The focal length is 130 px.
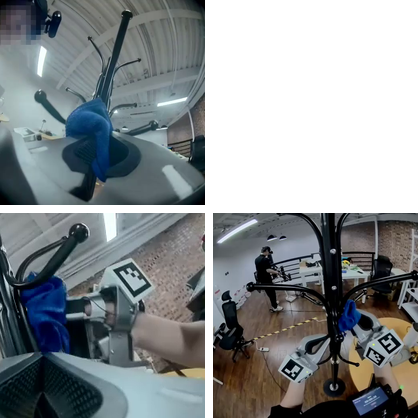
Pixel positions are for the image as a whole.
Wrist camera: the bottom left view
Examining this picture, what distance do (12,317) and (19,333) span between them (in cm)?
1.9

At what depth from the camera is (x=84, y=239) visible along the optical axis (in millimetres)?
128

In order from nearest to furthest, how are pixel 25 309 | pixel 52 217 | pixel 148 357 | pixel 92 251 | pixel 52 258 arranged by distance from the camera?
pixel 52 258 → pixel 25 309 → pixel 52 217 → pixel 92 251 → pixel 148 357

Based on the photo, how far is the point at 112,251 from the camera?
2767 mm

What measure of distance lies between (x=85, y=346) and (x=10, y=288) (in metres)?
0.147

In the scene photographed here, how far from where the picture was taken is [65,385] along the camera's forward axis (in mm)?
89

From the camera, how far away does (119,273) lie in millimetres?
202

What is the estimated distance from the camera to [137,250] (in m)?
2.903

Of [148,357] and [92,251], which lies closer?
[92,251]

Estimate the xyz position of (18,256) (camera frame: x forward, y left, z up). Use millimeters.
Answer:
(1793, 1370, 1014)

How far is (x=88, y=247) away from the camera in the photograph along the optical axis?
8.943ft

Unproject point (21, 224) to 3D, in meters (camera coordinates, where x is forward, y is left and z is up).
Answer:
(1.304, 1.015, 1.264)

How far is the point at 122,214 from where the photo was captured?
2361 mm

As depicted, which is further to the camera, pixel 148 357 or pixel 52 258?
pixel 148 357

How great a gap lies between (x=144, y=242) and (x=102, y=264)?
1132mm

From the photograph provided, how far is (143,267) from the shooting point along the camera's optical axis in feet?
9.382

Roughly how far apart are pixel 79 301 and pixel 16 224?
6.299 feet
